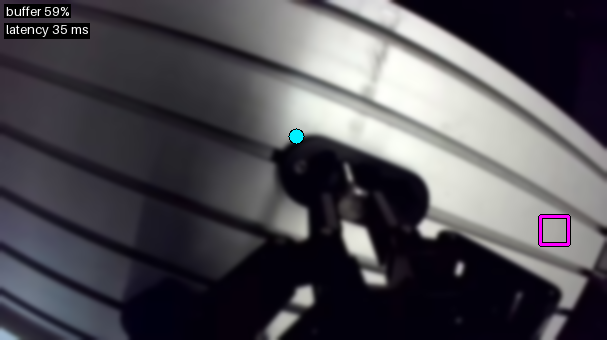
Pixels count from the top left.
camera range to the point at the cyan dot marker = 21.7 centimeters
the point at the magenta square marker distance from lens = 24.9 centimeters
